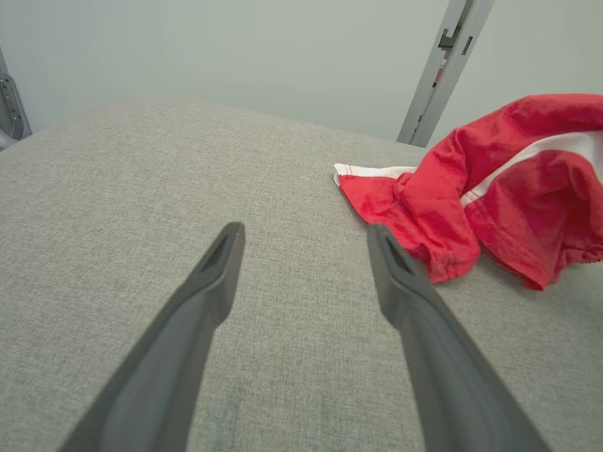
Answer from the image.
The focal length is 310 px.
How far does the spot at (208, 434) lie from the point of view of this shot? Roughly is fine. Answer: 14cm.
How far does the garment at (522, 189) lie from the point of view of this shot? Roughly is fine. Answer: 23cm.
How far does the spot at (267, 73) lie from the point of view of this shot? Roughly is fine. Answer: 66cm.
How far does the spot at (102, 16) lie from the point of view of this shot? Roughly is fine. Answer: 61cm.
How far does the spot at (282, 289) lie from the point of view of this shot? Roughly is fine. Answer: 20cm.
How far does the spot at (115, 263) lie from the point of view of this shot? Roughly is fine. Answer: 20cm.
